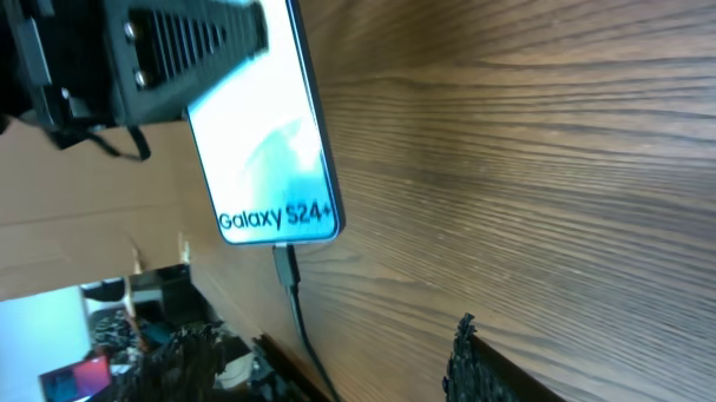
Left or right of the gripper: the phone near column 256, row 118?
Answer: left
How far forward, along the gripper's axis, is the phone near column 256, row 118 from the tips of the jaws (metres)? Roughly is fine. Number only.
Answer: 0.10
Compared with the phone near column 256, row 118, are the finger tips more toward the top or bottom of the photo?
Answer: bottom
